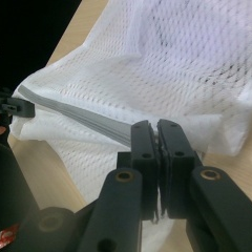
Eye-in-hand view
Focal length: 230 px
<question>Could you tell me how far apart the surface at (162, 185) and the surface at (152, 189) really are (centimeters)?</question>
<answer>0.7</answer>
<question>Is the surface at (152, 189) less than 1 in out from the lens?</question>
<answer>no</answer>
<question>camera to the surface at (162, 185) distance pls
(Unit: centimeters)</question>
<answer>8.3</answer>
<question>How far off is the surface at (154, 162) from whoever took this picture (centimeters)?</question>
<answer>7.7</answer>
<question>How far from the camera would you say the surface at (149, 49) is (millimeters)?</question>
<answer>231</answer>
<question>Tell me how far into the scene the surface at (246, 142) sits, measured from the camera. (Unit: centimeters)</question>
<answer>16.4</answer>
